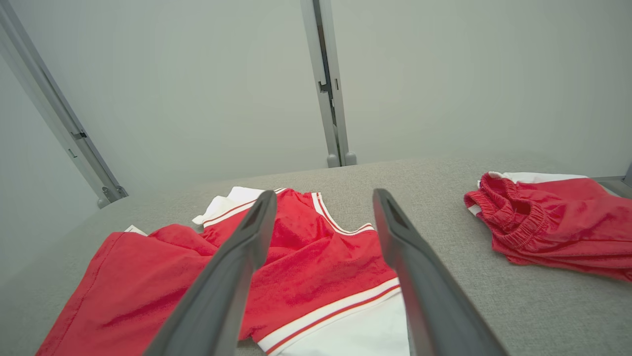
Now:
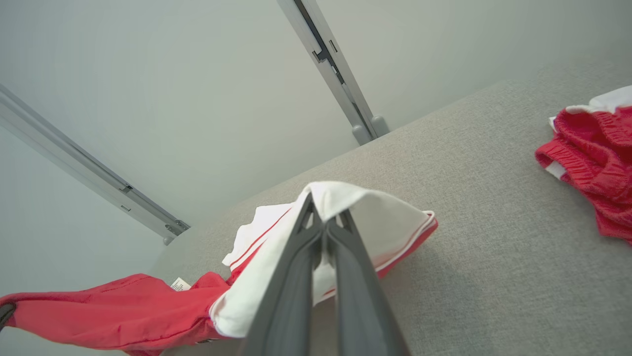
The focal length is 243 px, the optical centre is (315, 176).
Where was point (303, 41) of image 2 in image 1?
[314, 70]
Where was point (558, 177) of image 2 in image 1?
[474, 214]
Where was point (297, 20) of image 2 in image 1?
[316, 52]
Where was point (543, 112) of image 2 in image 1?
[474, 178]
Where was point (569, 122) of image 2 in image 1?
[488, 182]
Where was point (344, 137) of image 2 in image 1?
[317, 161]
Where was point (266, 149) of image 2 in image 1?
[244, 147]
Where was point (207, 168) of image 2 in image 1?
[178, 145]
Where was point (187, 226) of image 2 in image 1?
[126, 195]
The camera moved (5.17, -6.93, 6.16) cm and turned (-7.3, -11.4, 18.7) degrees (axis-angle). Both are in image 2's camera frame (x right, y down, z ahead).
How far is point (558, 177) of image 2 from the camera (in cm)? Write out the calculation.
Same point in image 1: (474, 214)
Lens distortion: too large to triangulate
Depth by eye: about 21.3 cm
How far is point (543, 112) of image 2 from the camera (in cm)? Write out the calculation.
Same point in image 1: (474, 178)
Lens distortion: too large to triangulate
Depth by eye: about 28.3 cm
